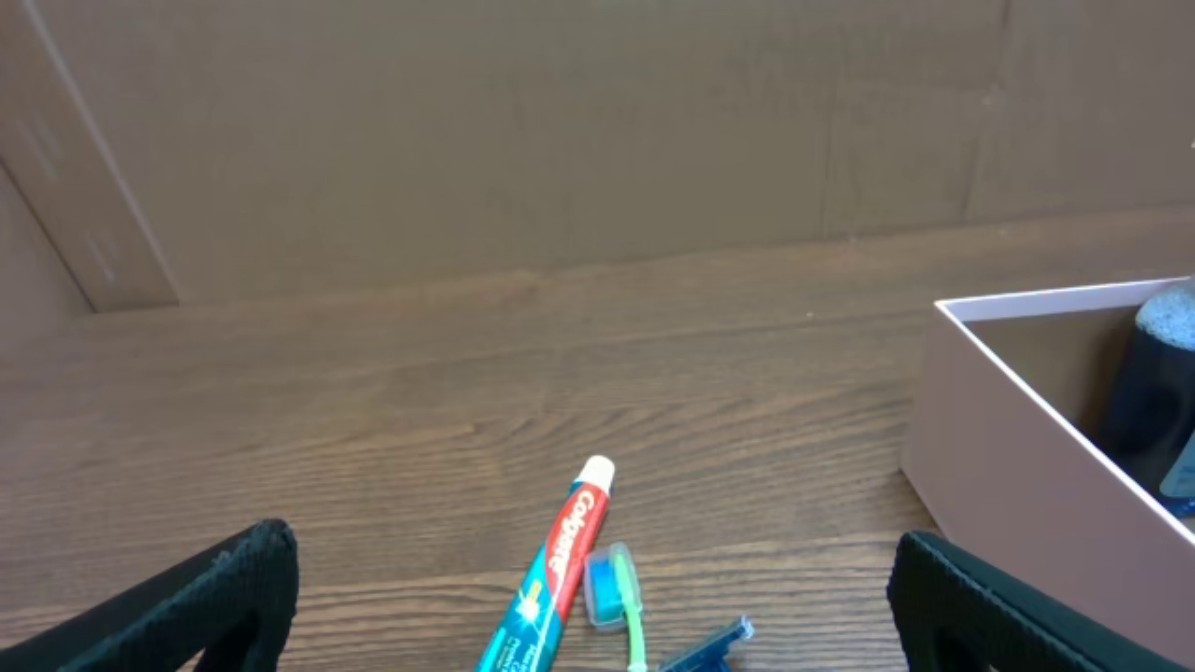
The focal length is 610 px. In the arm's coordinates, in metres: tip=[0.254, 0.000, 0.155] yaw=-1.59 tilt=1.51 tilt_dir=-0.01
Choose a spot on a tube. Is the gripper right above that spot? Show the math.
Tube: pixel (529, 643)
Where the gripper would land: below the picture
Offset right in the picture ≈ -0.042 m
Offset up in the picture ≈ 0.086 m
Picture right, in the arm's axes = (cos(yaw), sin(yaw)) = (cos(-1.59), sin(-1.59)) = (-0.019, -1.000)
Picture up, in the arm's axes = (-sin(yaw), cos(yaw)) = (1.000, -0.019)
Move = offset right · picture right + offset up · picture up = -0.042 · (-0.019, -1.000) + 0.086 · (1.000, -0.019) = (0.087, 0.040) m
New position = tip + move = (0.254, 0.000) + (0.087, 0.040) = (0.341, 0.040) m
Distance to move = √(0.087² + 0.040²) = 0.096 m
Lined up (within 0.02 m)? 0.096 ≥ 0.02, so no
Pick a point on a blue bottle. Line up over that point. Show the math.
Blue bottle: pixel (1147, 432)
Where the gripper would land: below the picture
Offset right in the picture ≈ 0.238 m
Offset up in the picture ≈ 0.149 m
Picture right, in the arm's axes = (cos(yaw), sin(yaw)) = (cos(-1.59), sin(-1.59)) = (-0.019, -1.000)
Picture up, in the arm's axes = (-sin(yaw), cos(yaw)) = (1.000, -0.019)
Move = offset right · picture right + offset up · picture up = 0.238 · (-0.019, -1.000) + 0.149 · (1.000, -0.019) = (0.144, -0.241) m
New position = tip + move = (0.254, 0.000) + (0.144, -0.241) = (0.398, -0.241) m
Distance to move = √(0.144² + (-0.241)²) = 0.281 m
Lined up already (within 0.02 m)? 0.281 ≥ 0.02, so no
